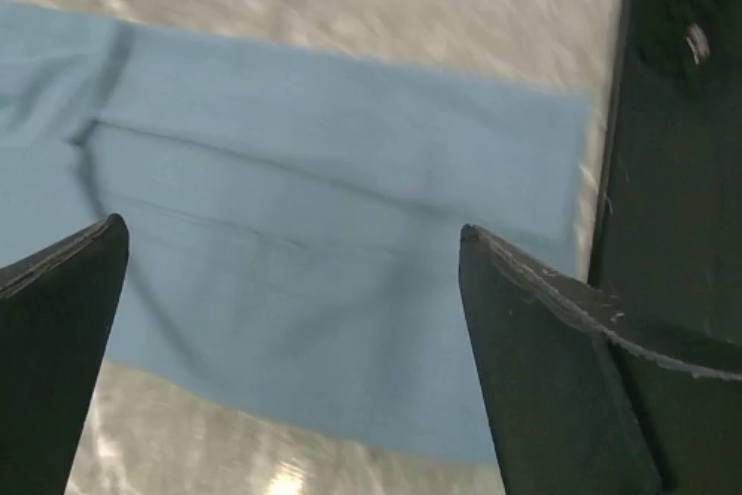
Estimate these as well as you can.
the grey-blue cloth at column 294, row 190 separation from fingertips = 277 millimeters
